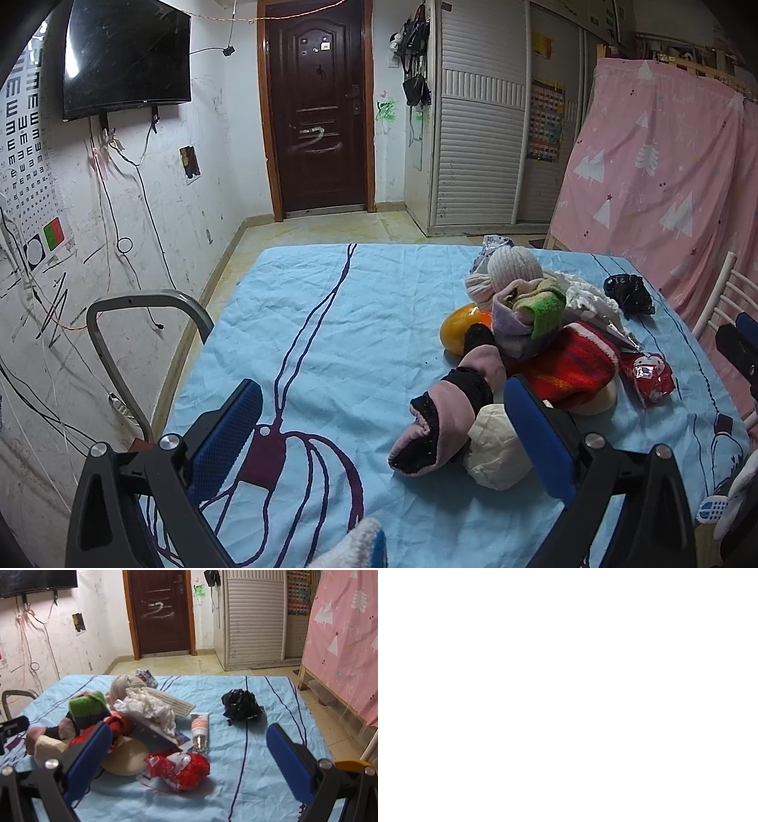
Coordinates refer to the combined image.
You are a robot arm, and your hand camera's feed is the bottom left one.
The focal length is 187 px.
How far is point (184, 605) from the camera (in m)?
2.45
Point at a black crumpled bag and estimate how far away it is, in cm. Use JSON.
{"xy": [241, 704], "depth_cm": 25.9}
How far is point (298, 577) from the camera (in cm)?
171.6
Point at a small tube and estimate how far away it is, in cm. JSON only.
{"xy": [200, 730], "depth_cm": 24.0}
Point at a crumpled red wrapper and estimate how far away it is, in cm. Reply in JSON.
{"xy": [180, 766], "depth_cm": 17.0}
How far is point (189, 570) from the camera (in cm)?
219.3
